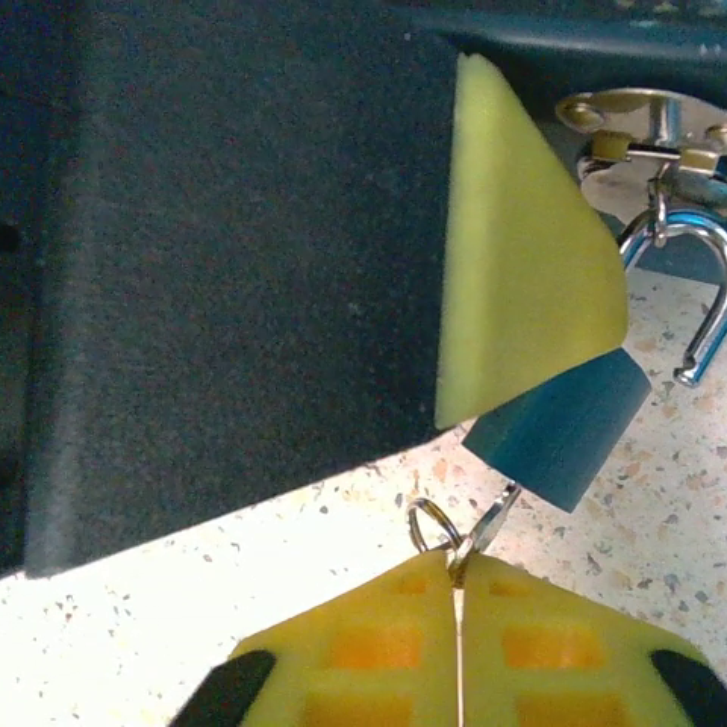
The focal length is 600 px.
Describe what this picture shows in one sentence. Yellow gripper fingers point at a small metal ring and a dark teal piece, next to a large dark object and shiny metal hardware on a pale speckled surface.
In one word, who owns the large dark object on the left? Unknown
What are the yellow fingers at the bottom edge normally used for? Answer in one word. Gripping
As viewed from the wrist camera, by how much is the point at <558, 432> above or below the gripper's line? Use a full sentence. The vertical component of the point at <558, 432>'s offset from the gripper axis, in the wrist image, is 2.6 centimeters up.
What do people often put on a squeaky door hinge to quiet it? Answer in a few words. A little oil
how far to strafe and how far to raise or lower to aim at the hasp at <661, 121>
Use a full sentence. The planar move that aligns the end effector with the hasp at <661, 121> is 2.2 centimeters right and 6.8 centimeters up.
